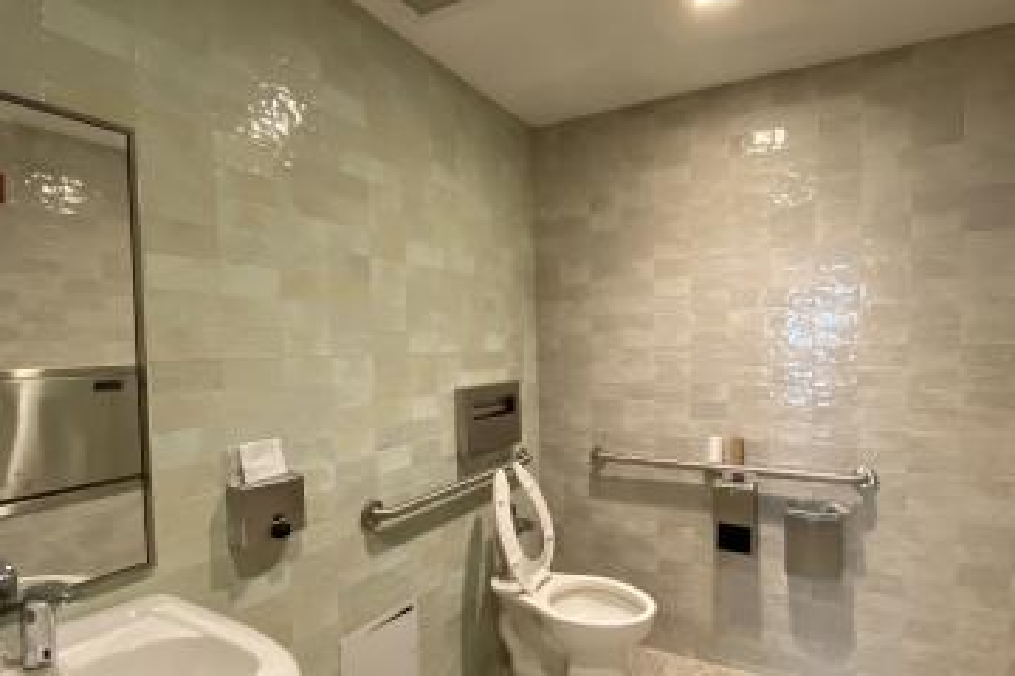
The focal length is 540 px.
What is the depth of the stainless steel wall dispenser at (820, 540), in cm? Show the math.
Edges: (816, 499), (816, 580)
Physical size ≈ 31.2 cm
Size in pixels = 580 − 499 = 81 px
Depth = focal length × physical size ÷ size in pixels = 540 × 31.2 ÷ 81 = 208.0 cm
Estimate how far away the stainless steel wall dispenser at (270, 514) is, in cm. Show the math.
Edges: (225, 509), (305, 509)
Physical size ≈ 20.7 cm
Size in pixels = 305 − 225 = 80 px
Depth = focal length × physical size ÷ size in pixels = 540 × 20.7 ÷ 80 = 139.7 cm
